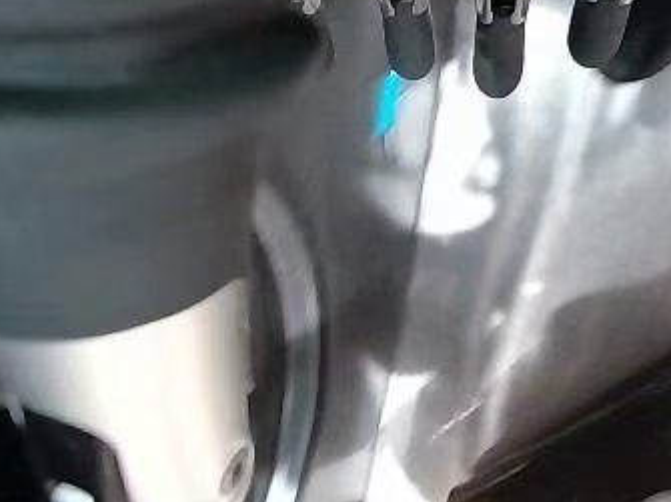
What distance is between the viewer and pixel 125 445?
75 millimetres

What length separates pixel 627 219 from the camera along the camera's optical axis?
547 millimetres

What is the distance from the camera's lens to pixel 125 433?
0.242 ft

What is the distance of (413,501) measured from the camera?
770mm

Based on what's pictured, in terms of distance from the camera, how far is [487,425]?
2.249 feet

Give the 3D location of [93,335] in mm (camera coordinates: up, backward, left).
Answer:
(-8, -67, 24)

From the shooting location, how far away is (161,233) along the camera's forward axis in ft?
0.21

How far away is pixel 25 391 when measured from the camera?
73mm

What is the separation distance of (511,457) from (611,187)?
0.32 metres

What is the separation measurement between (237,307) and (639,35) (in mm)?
489

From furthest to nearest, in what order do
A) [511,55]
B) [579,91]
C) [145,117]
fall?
[579,91]
[511,55]
[145,117]

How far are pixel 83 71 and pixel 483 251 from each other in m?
0.58

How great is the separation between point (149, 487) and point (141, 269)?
0.096ft

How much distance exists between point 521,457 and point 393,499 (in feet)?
0.63

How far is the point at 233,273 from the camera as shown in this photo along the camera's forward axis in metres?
0.07

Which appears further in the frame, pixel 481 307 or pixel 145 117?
pixel 481 307

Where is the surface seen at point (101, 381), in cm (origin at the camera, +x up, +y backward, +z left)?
(-1.3, -7.0, 2.4)

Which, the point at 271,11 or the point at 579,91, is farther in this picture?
the point at 579,91

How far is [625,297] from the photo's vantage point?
1.874ft

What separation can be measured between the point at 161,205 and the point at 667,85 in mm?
546

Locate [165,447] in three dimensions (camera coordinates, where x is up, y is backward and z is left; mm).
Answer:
(-22, -76, 19)

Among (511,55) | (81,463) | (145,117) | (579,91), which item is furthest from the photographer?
(579,91)
